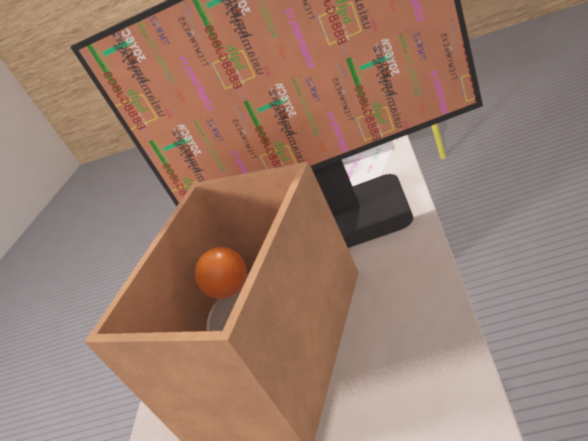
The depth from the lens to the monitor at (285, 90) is 805mm.
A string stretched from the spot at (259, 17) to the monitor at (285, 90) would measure 115mm.
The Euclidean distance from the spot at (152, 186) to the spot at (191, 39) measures 3091mm.
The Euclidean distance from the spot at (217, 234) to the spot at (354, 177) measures 348mm.
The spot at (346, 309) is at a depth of 771mm.
